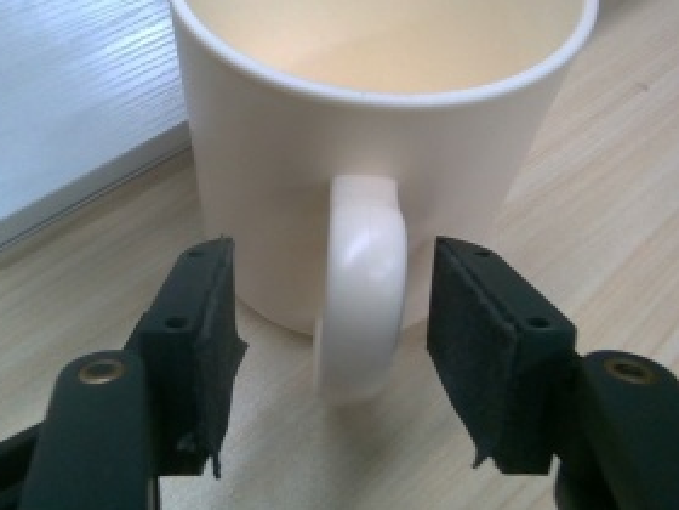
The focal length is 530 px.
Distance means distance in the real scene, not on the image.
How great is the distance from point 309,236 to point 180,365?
0.043 meters

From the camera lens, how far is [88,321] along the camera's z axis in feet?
0.496

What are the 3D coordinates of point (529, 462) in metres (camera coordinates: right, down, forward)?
(0.027, 0.030, 0.079)

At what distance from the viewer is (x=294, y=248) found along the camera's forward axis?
0.370 ft

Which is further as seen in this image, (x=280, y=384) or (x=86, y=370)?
(x=280, y=384)

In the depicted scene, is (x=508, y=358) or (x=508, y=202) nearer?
(x=508, y=358)

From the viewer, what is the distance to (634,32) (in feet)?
0.839

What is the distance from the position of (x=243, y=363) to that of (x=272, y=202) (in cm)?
6.7

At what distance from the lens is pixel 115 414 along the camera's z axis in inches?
2.34

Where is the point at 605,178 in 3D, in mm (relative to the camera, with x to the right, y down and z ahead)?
(97, -28, 203)

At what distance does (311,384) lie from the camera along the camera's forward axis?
0.149 meters

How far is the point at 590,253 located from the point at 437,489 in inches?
3.75

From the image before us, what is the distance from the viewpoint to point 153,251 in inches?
6.55

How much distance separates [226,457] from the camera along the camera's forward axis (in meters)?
0.136

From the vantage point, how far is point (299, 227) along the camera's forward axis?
0.342 ft

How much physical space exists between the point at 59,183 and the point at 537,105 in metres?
0.138

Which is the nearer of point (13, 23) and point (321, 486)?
point (321, 486)
